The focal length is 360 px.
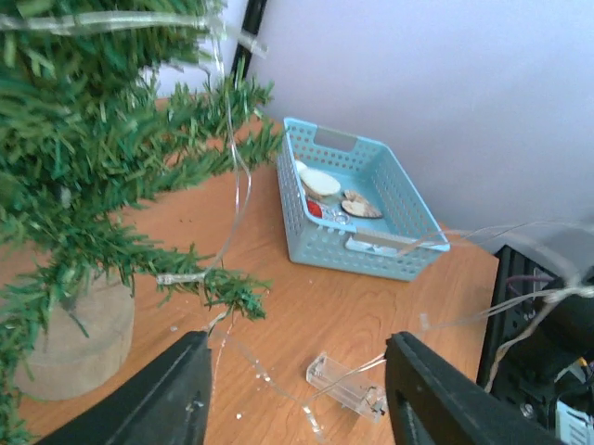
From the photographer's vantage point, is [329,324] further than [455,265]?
No

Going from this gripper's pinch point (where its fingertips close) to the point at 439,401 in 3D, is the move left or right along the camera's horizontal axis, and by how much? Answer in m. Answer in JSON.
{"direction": "right", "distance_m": 0.026}

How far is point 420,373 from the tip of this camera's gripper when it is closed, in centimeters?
3.2

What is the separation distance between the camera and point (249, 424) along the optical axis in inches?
11.99

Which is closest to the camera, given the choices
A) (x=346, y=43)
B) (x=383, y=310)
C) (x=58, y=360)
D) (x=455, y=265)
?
(x=58, y=360)

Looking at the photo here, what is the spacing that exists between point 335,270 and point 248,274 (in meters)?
0.127

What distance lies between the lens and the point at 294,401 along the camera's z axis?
33.3 cm

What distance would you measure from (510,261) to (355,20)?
56.6cm

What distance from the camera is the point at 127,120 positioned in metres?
0.187

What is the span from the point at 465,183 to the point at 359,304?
42.0cm

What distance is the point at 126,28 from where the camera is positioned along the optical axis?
0.130 meters

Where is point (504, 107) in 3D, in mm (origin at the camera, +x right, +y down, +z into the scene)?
(381, -211, 651)

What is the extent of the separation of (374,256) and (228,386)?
0.809ft

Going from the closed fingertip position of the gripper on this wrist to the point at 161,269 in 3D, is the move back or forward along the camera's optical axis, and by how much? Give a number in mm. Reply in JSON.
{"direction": "forward", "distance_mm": 105}

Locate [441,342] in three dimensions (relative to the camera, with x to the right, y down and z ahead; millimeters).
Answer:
(187, 151, 458)

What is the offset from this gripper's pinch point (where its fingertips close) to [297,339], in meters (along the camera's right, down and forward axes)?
(0.002, 0.089, 0.293)

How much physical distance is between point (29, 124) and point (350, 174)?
606 mm

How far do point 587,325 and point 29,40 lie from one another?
1.639 feet

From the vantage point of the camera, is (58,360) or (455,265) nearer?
(58,360)

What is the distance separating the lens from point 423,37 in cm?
68.0

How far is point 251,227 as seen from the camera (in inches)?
19.96

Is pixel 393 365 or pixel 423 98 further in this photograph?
pixel 423 98

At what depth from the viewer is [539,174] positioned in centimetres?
66.0

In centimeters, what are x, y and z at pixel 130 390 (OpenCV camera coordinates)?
(-2.9, 3.0, 6.4)

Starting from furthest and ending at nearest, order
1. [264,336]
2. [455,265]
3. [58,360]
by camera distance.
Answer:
[455,265]
[264,336]
[58,360]

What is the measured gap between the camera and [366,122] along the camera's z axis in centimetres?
79.5

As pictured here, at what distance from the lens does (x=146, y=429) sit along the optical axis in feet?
0.208
